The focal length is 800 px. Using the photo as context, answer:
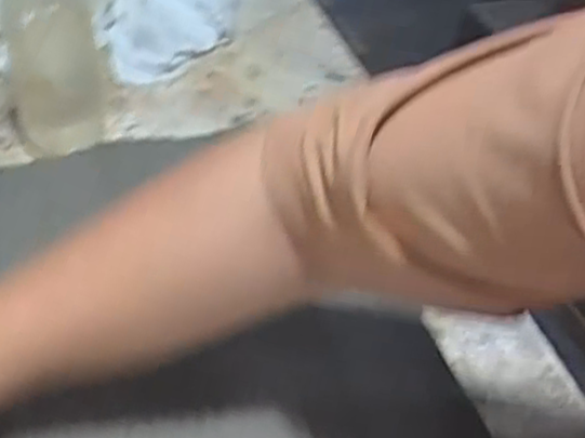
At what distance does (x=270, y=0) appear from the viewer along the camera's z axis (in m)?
0.938

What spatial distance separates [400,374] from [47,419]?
18.6 cm

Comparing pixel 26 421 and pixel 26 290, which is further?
pixel 26 421

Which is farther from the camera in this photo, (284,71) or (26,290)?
(284,71)

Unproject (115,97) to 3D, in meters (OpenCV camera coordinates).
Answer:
(-0.180, -0.123, 0.801)

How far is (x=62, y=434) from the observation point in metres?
0.388

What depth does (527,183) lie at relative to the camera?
24.0 cm

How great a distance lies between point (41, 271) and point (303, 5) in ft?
2.206

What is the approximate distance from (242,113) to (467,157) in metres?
0.536

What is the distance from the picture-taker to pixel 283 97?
796 millimetres

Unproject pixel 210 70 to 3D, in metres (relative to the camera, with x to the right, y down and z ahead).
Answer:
(-0.086, -0.155, 0.832)

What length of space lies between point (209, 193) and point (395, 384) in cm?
17.2

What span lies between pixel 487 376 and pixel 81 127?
0.419m

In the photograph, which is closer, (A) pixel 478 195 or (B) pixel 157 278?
(A) pixel 478 195

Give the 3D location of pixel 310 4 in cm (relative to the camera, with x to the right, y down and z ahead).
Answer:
(2.1, -25.4, 94.8)

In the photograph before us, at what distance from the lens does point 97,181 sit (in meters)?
0.512

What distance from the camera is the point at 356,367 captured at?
0.439m

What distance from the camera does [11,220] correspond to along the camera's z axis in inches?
20.50

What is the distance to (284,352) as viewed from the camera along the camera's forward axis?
0.440m

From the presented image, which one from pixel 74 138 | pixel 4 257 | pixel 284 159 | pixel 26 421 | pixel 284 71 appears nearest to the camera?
pixel 284 159

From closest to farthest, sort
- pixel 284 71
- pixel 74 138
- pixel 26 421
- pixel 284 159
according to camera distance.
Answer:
pixel 284 159
pixel 26 421
pixel 74 138
pixel 284 71

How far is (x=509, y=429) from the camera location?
0.497m
